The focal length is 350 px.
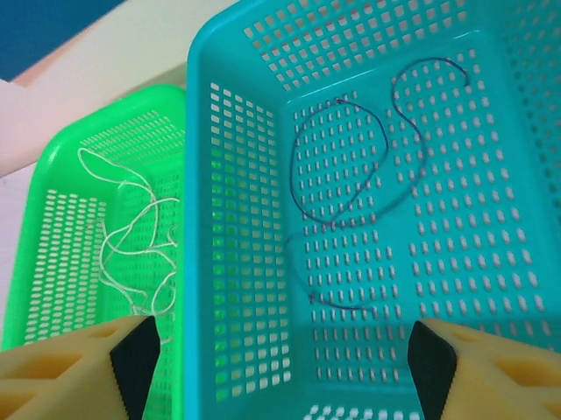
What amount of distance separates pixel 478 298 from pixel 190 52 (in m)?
0.298

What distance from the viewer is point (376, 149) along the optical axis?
0.298 meters

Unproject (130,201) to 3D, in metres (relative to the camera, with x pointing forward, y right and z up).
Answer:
(0.449, -0.195, 0.011)

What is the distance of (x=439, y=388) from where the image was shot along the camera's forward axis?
3.07 inches

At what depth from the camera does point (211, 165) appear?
10.86 inches

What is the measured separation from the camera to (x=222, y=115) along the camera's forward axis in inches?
11.68

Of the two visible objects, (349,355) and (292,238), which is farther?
(292,238)

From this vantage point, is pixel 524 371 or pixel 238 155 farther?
pixel 238 155

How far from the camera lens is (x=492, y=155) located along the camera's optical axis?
250mm

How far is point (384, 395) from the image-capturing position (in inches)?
9.88

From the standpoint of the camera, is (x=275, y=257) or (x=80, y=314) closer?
(x=275, y=257)

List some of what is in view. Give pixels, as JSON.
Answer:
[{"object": "dark cable", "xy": [391, 207]}]

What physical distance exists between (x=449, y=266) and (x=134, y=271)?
0.346 metres

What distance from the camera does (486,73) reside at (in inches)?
10.37

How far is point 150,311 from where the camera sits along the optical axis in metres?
0.390

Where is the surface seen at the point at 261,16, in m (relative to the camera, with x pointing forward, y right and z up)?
(0.274, -0.014, 0.155)

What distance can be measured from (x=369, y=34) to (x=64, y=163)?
37.0 centimetres

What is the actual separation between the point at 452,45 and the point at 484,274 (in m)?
0.185
